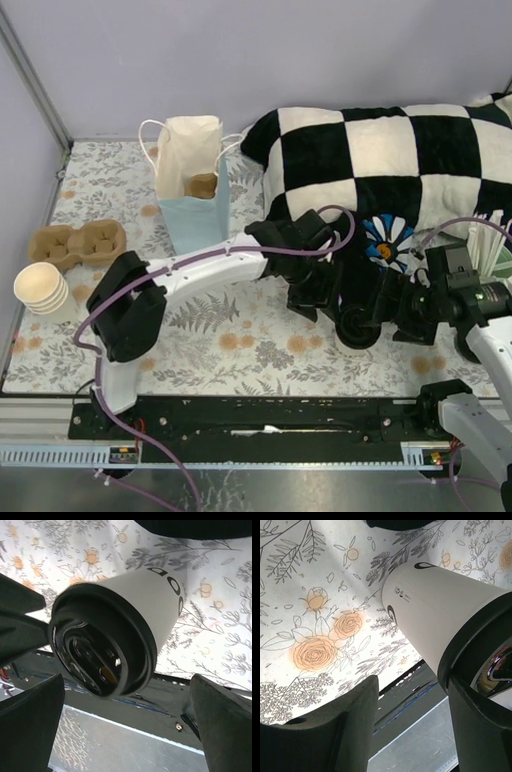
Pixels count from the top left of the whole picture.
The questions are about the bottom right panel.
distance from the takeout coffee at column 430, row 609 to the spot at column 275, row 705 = 181 mm
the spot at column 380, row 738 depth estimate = 366 mm
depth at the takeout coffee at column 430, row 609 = 154 mm
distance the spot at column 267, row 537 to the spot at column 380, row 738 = 310 mm
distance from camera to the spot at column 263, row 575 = 169 mm
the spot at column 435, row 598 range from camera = 154 mm
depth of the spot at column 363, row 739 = 110 mm
